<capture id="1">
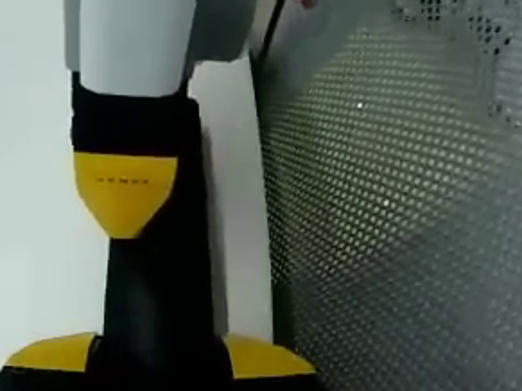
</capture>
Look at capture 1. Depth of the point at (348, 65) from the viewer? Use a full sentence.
From where the picture was taken, the point at (348, 65) is about 16.4 cm away.

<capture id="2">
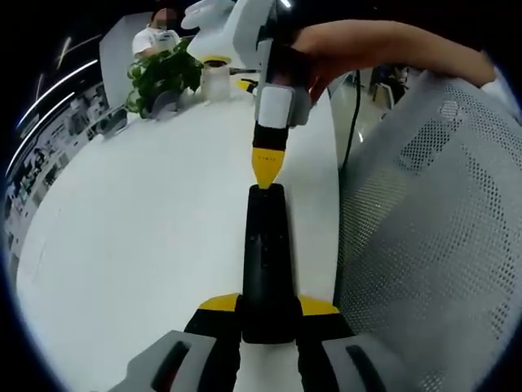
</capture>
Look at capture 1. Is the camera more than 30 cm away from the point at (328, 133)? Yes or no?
no

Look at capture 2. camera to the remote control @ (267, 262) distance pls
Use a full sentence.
From the lens, the remote control @ (267, 262) is about 11.4 cm away.

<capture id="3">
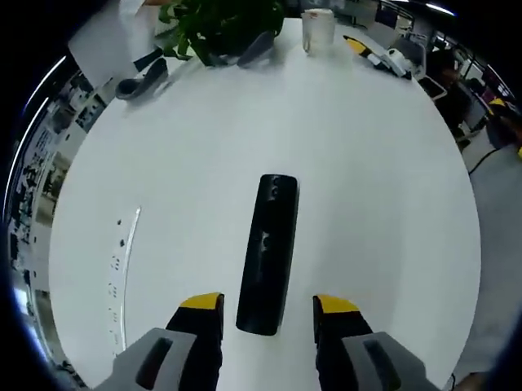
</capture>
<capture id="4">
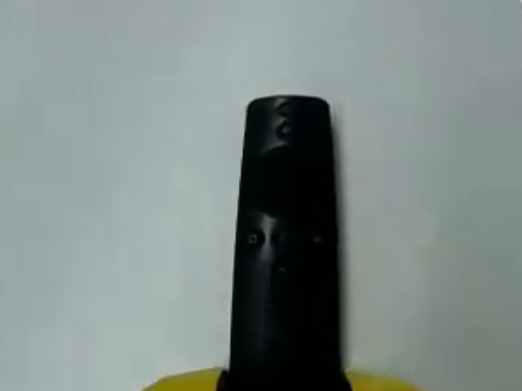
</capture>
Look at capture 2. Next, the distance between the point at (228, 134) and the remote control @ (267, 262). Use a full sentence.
The distance from the point at (228, 134) to the remote control @ (267, 262) is 25.7 cm.

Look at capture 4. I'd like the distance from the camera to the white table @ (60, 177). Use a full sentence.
Along the camera's viewing axis, the white table @ (60, 177) is 16.7 cm out.

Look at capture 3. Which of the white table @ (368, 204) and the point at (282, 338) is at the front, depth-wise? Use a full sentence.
Looking at the white table @ (368, 204) and the point at (282, 338), the camera sits closer to the point at (282, 338).

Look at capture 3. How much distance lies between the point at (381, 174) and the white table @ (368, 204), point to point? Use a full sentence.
A straight line from the point at (381, 174) to the white table @ (368, 204) would be 4.8 cm long.

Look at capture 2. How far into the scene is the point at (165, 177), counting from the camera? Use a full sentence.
The point at (165, 177) has a depth from the camera of 21.3 cm.

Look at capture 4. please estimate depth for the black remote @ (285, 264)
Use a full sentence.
The z-distance from the camera to the black remote @ (285, 264) is 11.4 cm.

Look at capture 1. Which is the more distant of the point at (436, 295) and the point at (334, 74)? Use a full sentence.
Comparing the point at (334, 74) and the point at (436, 295), the more distant object is the point at (334, 74).

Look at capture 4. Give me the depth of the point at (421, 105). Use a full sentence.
The point at (421, 105) appears at a camera distance of 16.5 cm.

